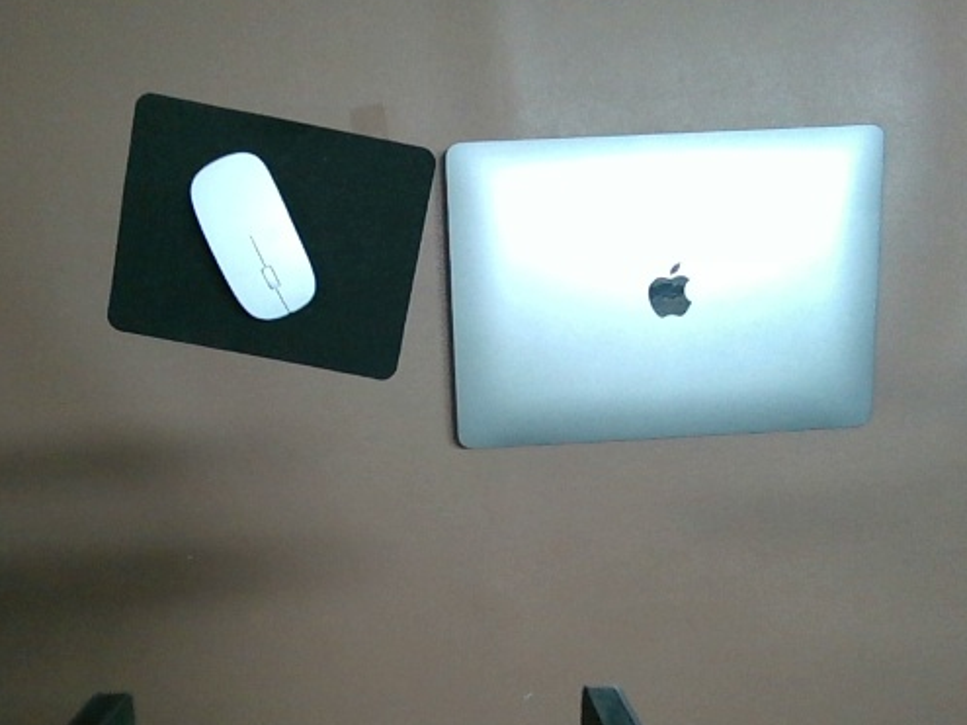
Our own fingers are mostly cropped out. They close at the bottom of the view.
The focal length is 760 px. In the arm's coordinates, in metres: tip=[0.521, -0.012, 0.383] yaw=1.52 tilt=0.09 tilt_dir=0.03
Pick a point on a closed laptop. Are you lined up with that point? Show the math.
Closed laptop: at (661, 288)
Spot straight below the gripper: (392, 410)
Gap right in the image ≈ 0.190 m
Gap up in the image ≈ 0.084 m
Image right, in the arm's axes = (cos(yaw), sin(yaw)) = (cos(1.52), sin(1.52)) = (0.051, 0.999)
Image up, in the arm's axes = (-sin(yaw), cos(yaw)) = (-0.999, 0.051)
Move = gap right × image right + gap up × image up = 0.190 × (0.051, 0.999) + 0.084 × (-0.999, 0.051) = (-0.074, 0.194) m
Target = tip + move = (0.521, -0.012) + (-0.074, 0.194) = (0.447, 0.182) m
Distance to move = √((-0.074)² + 0.194²) = 0.208 m
Lined up (within 0.02 m)? 0.208 ≥ 0.02, so no
